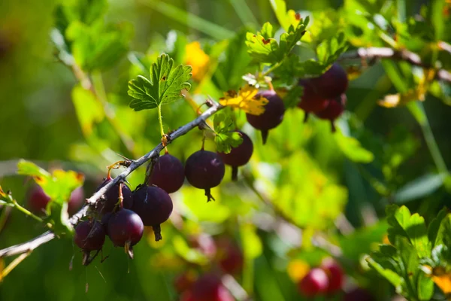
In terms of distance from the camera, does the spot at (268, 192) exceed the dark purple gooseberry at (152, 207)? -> Yes.
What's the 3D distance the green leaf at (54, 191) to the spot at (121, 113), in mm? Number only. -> 134
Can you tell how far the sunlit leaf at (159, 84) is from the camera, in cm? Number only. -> 23.3
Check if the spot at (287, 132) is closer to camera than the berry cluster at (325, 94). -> No.
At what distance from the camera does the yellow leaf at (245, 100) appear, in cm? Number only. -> 24.5
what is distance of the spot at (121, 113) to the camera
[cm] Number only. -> 38.5
